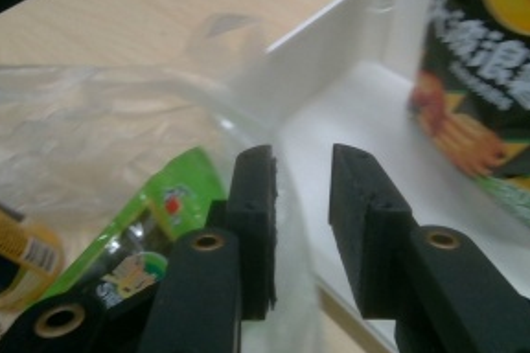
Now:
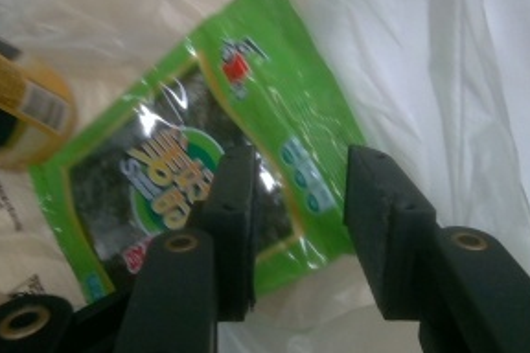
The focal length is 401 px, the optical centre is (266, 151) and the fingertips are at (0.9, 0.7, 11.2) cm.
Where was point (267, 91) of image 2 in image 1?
[194, 217]
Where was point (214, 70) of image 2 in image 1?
[159, 209]
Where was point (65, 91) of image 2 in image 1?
[55, 241]
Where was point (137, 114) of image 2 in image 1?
[108, 249]
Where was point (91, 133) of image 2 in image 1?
[74, 269]
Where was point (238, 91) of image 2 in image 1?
[175, 220]
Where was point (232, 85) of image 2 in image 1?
[172, 217]
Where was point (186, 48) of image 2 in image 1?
[141, 197]
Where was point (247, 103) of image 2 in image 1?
[181, 228]
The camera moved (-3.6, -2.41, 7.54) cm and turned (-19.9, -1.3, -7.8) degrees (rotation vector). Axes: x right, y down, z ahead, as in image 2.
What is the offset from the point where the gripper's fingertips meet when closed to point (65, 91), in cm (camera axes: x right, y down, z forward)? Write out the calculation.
Same point in image 1: (55, 241)
Lens distortion: small, but there's too little parallax to triangulate reliably
Depth by eye ~ 21.8 cm
Right of the camera = (x - centre x) * depth / focal length = (65 - 266) * 21.8 / 401 = -10.9 cm
Down from the camera = (y - centre y) * depth / focal length = (91 - 151) * 21.8 / 401 = -3.3 cm
Offset = (right, down, depth) - fingertips = (-10.9, -3.3, 21.8) - (0.9, 0.7, 11.2) = (-11.8, -4.0, 10.6) cm
Between the fingers? no
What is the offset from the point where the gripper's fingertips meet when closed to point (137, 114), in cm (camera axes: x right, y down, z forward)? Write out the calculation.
Same point in image 1: (108, 249)
Lens distortion: small
Without the rotation = (108, 249) rotated by (19.9, 1.3, 7.8) degrees = (118, 87)
Parallax in y = 87 - 114 = -27 px
Pixels from centre = 87 - 151 = -64 px
Depth = (focal length * move down - pixels from centre * move ahead) / parallax = (401 * (-2.41) - (-64) * 7.54) / (-27) = (-966.41 - (-482.56)) / (-27) = -483.85 / (-27) = 17.9 cm
Right of the camera = (x - centre x) * depth / focal length = (137 - 266) * 17.9 / 401 = -5.8 cm
Down from the camera = (y - centre y) * depth / focal length = (114 - 151) * 17.9 / 401 = -1.7 cm
Offset = (right, down, depth) - fingertips = (-5.8, -1.7, 17.9) - (0.9, 0.7, 11.2) = (-6.7, -2.4, 6.7) cm
Between the fingers? no
